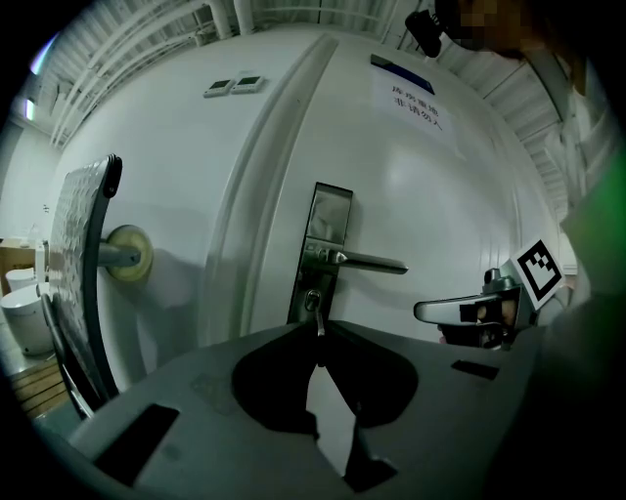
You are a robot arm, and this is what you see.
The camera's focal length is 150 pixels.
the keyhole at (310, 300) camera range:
9in
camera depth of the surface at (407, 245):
10in
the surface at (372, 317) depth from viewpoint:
10in
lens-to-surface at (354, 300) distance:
10in
